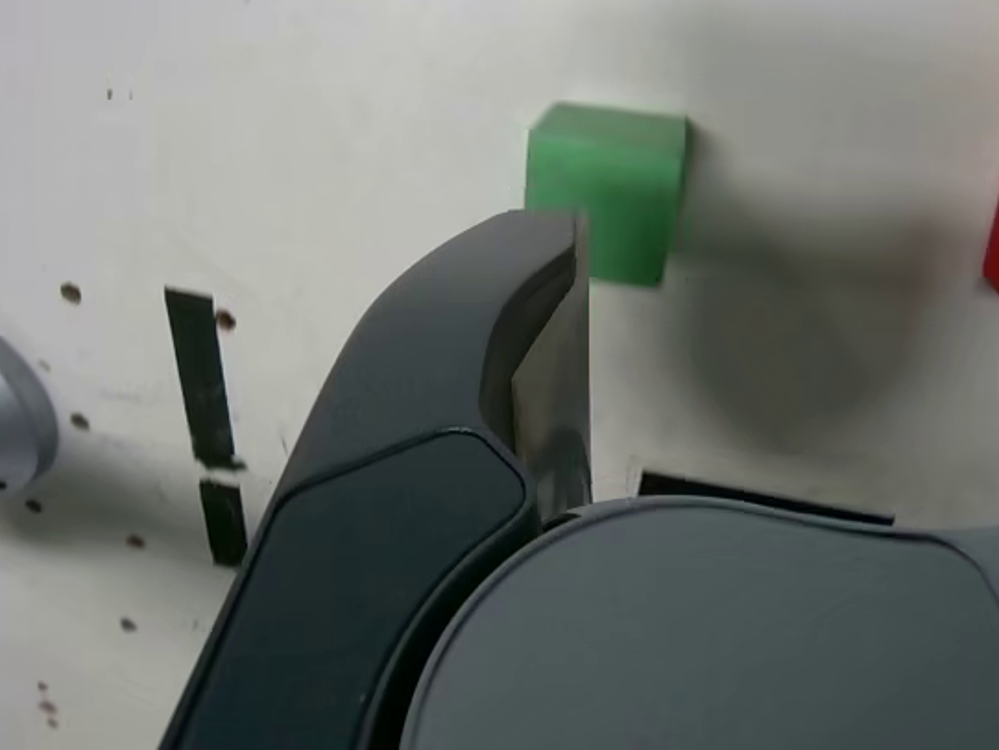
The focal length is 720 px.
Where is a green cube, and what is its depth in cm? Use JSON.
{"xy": [610, 167], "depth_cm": 18.1}
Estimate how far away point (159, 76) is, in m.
0.231
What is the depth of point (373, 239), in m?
0.247
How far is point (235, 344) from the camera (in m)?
0.279
